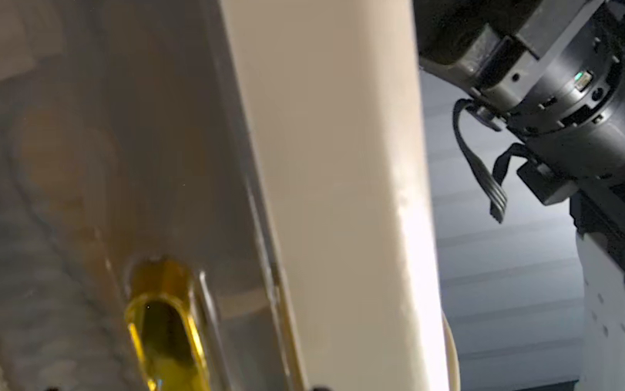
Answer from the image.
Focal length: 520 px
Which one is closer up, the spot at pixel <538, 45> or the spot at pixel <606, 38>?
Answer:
spot at pixel <538, 45>
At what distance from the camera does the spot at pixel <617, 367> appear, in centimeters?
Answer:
35.8
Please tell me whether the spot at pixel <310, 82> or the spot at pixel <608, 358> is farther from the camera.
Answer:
spot at pixel <608, 358>
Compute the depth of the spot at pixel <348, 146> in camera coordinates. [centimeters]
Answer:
8.2
